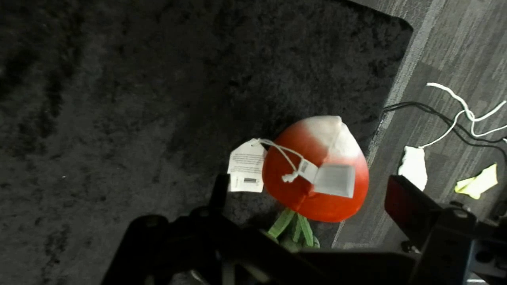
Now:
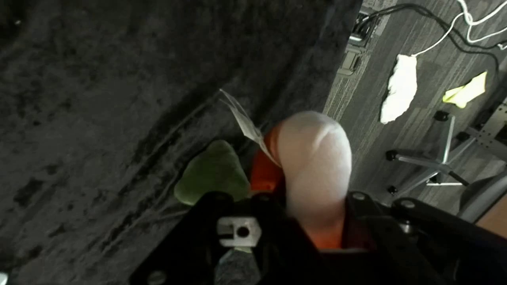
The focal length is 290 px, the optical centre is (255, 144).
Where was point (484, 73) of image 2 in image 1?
[493, 166]
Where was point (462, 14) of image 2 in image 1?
[464, 111]
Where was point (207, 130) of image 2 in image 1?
hidden
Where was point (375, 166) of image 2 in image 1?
hidden
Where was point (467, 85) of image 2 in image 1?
[479, 176]
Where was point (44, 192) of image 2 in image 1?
out of view
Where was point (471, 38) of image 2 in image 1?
[475, 132]
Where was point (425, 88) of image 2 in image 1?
[435, 178]
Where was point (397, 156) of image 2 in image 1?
[413, 249]
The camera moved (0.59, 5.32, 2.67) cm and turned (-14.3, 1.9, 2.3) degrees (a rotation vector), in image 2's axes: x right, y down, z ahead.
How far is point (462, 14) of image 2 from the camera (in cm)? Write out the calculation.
Same point in image 1: (464, 111)
Lens distortion: small
Corrected for the turn = (464, 111) rotated by (14.3, -1.9, -2.3) degrees = (460, 27)
Disparity in y = 27 − 14 = 13 px
Pixels from centre = 27 − 144 = -117 px
Depth = (focal length × move down − pixels from centre × move ahead) / disparity = (290 × 5.32 − (-117) × 2.67) / 13 = (1542.8 − (-312.39)) / 13 = 1855.19 / 13 = 142.7 cm
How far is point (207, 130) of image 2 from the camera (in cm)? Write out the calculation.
Same point in image 1: hidden, so can't triangulate
Estimated depth ≈ 27.9 cm
